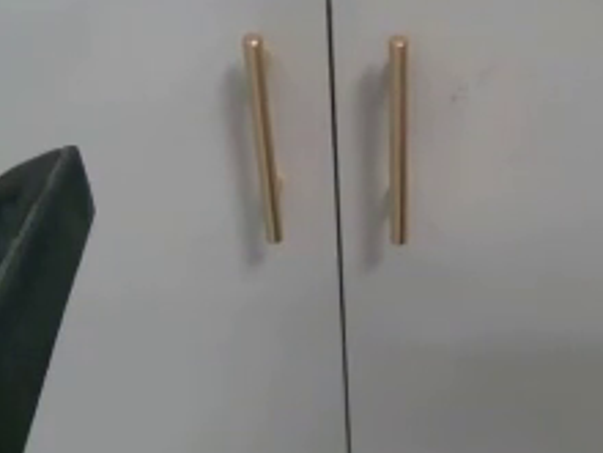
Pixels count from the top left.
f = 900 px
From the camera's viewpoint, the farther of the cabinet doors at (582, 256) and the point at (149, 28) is the cabinet doors at (582, 256).
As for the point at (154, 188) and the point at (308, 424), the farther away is the point at (308, 424).
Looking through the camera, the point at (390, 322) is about 26.7 in away.
